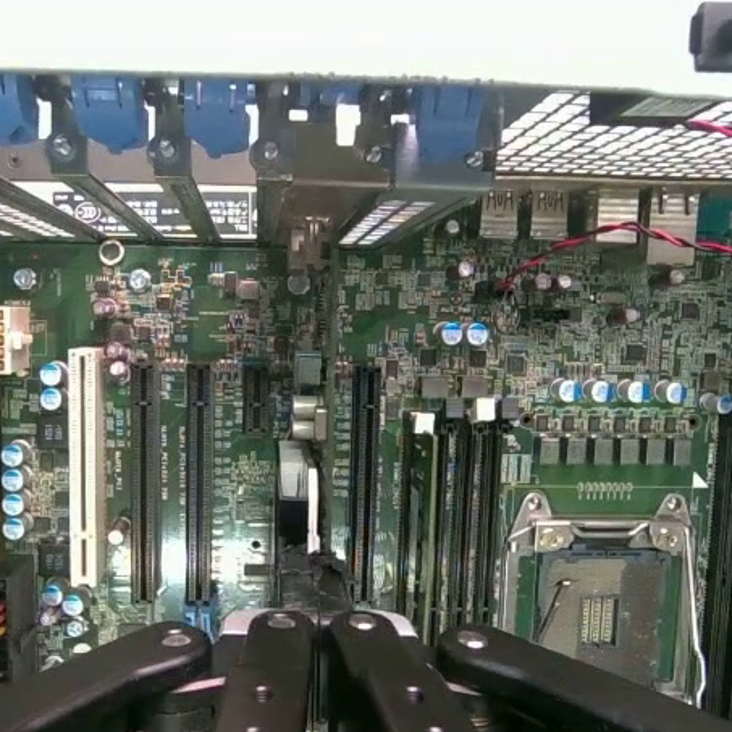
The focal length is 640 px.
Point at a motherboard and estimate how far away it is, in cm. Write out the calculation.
Location: (466, 416)
Edges: (3, 412), (716, 451)
Size in the image = sqrt((716 - 3)^2 + (451 - 412)^2) = 714 px
True size ≈ 27.4 cm
Distance = focal length * true size / size in the image = 640 * 27.4 / 714 = 24.6 cm
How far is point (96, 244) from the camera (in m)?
0.232
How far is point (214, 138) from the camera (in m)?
0.117
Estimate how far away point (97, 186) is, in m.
0.137
